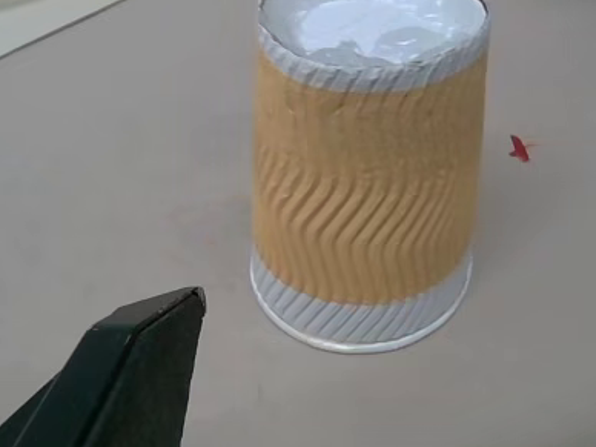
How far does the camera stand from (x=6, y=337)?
0.188 m

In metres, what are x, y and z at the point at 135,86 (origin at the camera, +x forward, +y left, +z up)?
(0.279, 0.070, 0.060)

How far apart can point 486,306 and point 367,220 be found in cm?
5.8

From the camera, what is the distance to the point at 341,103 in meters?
0.139

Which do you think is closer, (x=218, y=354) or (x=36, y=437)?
(x=36, y=437)

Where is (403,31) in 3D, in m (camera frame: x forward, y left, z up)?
(0.146, -0.025, 0.046)

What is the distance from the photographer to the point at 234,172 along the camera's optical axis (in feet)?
0.771

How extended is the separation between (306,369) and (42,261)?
0.098m

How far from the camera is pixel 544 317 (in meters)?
0.181

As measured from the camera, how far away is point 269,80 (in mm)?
149

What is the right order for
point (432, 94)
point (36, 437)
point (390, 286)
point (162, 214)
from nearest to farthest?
point (36, 437) < point (432, 94) < point (390, 286) < point (162, 214)

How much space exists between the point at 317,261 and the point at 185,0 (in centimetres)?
21.8

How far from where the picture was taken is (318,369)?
0.174 metres

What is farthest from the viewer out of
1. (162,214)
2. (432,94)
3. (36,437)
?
(162,214)

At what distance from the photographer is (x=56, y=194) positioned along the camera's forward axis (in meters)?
0.232

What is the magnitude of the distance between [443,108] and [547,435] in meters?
0.090

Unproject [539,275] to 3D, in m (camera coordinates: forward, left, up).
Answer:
(0.193, -0.080, -0.017)

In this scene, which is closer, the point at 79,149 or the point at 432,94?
the point at 432,94

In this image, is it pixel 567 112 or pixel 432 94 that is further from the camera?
pixel 567 112

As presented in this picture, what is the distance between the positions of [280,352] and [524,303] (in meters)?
0.078

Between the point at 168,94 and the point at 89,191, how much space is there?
63mm

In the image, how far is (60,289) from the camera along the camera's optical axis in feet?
0.658

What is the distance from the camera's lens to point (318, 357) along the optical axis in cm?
17.7
